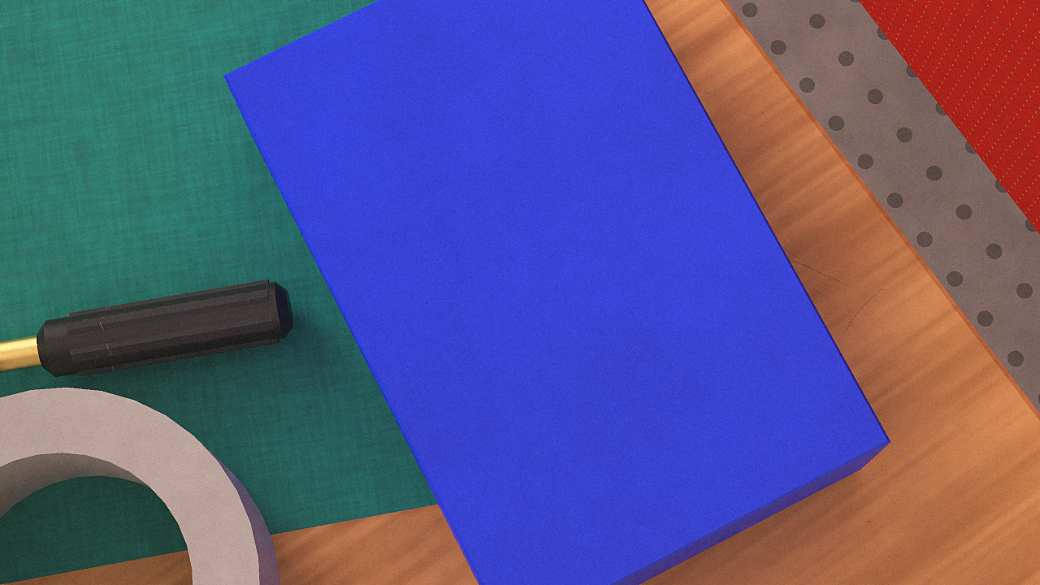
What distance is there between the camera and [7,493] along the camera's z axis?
60.6 centimetres

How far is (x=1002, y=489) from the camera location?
619 millimetres

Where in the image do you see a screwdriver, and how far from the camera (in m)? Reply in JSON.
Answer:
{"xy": [154, 331], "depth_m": 0.614}

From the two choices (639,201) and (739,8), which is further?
(739,8)

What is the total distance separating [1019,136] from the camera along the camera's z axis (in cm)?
137.5

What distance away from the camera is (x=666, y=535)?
561 millimetres

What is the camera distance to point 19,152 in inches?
25.40

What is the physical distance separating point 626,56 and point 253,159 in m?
0.127

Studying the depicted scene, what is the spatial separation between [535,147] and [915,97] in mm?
933

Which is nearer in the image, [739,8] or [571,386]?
[571,386]

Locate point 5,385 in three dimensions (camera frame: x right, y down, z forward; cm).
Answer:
(-15.5, 2.8, 62.9)

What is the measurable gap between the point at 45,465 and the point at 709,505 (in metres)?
0.189

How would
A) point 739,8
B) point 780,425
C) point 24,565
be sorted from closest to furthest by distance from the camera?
point 780,425
point 24,565
point 739,8

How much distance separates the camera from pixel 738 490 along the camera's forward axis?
56.3 cm

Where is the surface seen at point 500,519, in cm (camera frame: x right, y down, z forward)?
(-0.5, 6.1, 56.2)

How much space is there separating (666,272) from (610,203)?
25mm

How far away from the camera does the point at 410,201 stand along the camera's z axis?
582 millimetres

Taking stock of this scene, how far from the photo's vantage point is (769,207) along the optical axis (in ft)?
2.097
